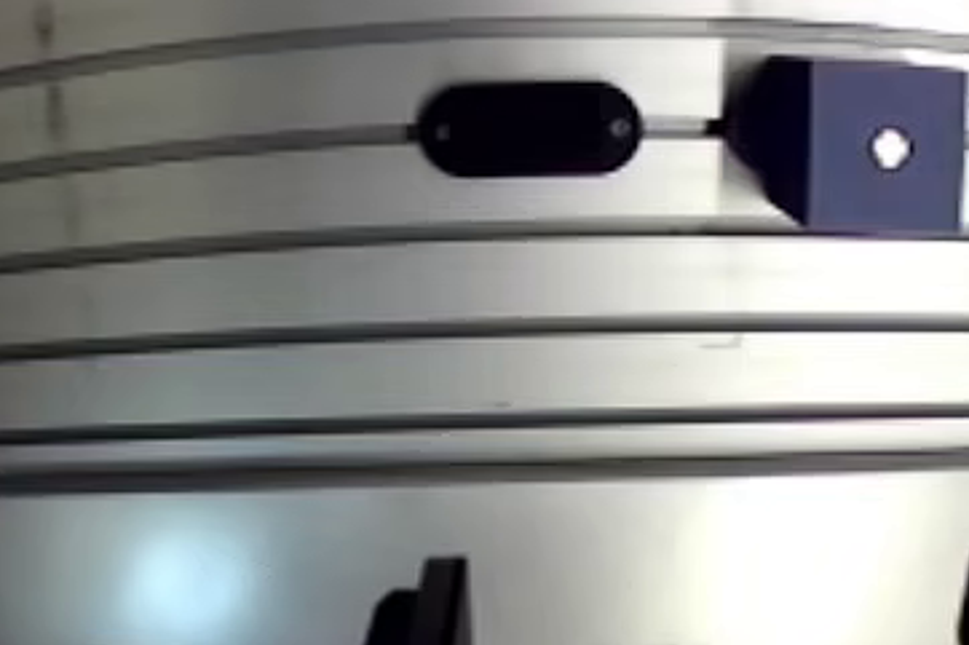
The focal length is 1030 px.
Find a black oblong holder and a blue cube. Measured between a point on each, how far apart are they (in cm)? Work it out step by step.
Black oblong holder: at (531, 129), depth ≈ 45.9 cm
Blue cube: at (863, 143), depth ≈ 41.2 cm
Gap in the image plane ≈ 14.4 cm
Depth gap = 45.9 - 41.2 = 4.7 cm
Total distance = √(gap in the image plane² + depth gap²) = √(14.4² + 4.7²) = 15.1 cm
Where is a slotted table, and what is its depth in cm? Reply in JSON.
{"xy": [563, 373], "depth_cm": 52.4}
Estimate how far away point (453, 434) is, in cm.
53.7
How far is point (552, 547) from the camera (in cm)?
55.3
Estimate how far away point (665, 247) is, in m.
0.500
